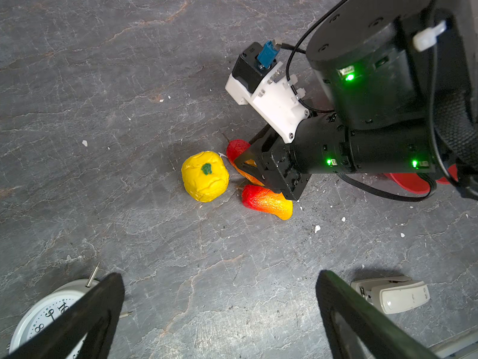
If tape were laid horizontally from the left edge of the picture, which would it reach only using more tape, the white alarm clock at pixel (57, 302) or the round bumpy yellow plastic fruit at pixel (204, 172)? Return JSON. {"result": "the round bumpy yellow plastic fruit"}
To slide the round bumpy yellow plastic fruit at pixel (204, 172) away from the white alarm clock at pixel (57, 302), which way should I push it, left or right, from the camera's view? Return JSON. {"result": "right"}
